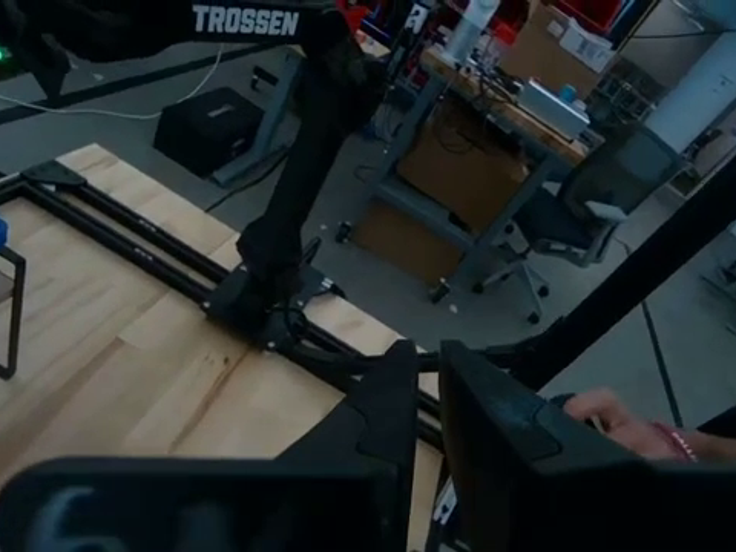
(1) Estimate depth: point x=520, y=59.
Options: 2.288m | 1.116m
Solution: 2.288m
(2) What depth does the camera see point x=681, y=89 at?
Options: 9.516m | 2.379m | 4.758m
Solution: 4.758m
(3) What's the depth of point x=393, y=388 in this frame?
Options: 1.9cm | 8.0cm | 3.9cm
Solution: 8.0cm
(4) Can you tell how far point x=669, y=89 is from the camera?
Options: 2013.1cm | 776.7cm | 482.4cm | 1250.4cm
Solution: 482.4cm
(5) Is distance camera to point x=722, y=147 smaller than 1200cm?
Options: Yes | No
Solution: Yes
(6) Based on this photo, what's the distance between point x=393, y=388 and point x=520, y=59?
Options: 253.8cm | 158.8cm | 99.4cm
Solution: 253.8cm
